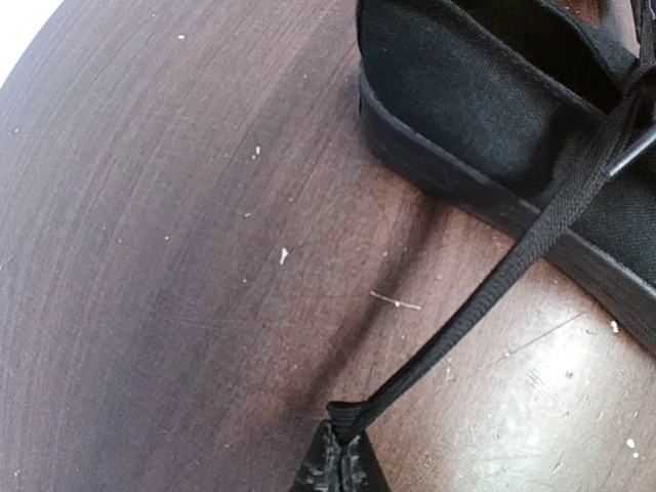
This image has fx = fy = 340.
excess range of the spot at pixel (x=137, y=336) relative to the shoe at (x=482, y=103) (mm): 53
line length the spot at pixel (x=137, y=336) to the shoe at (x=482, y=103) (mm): 156
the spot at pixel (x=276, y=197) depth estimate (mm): 134
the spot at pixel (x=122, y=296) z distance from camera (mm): 138
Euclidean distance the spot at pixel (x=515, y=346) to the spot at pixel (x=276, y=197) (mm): 106
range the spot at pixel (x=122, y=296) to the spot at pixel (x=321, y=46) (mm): 152
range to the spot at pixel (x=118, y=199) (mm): 149
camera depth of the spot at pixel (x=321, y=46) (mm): 147
